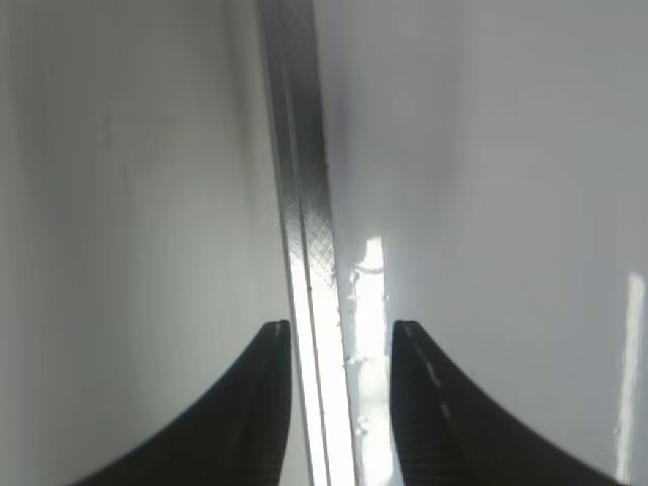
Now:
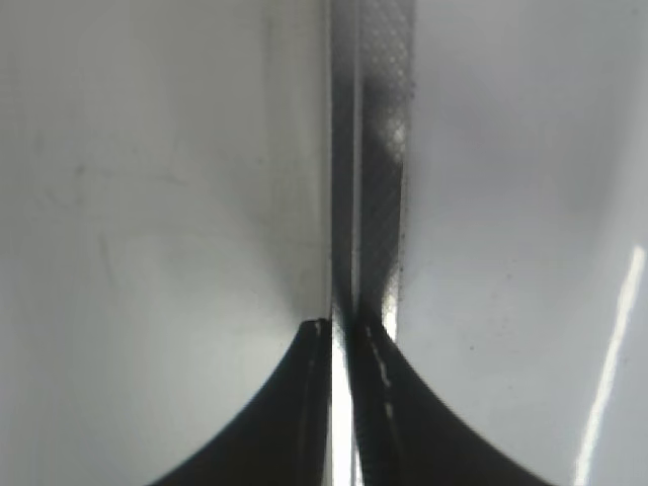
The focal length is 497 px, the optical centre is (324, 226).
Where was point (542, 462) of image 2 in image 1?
[453, 328]
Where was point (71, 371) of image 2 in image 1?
[105, 271]
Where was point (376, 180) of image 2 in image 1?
[304, 114]
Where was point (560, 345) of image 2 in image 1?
[447, 230]
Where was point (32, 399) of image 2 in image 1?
[76, 297]
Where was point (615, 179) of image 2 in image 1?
[459, 105]
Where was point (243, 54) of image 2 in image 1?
[213, 37]
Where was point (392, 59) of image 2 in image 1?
[304, 34]
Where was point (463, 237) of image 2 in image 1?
[367, 151]
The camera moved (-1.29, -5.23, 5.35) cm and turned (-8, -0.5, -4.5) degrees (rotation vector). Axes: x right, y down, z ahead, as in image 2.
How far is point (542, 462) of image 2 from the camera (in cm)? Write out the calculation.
In image 1: (453, 328)
Lens distortion: small
Without the rotation = (453, 328) rotated by (8, 0.5, 4.5) degrees = (449, 267)
Disparity in y = 267 - 462 = -195 px
Pixels from centre = 267 - 226 = 41 px
Depth = (focal length * move down - pixels from centre * move ahead) / disparity = (497 * (-5.23) - 41 * 5.35) / (-195) = (-2599.31 - 219.35) / (-195) = -2818.66 / (-195) = 14.5 cm
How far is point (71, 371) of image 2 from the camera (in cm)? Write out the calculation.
In image 1: (105, 271)
Lens distortion: small
Without the rotation = (105, 271) rotated by (8, 0.5, 4.5) degrees = (110, 184)
Disparity in y = 184 - 371 = -187 px
Pixels from centre = 184 - 226 = -42 px
Depth = (focal length * move down - pixels from centre * move ahead) / disparity = (497 * (-5.23) - (-42) * 5.35) / (-187) = (-2599.31 - (-224.7)) / (-187) = -2374.61 / (-187) = 12.7 cm
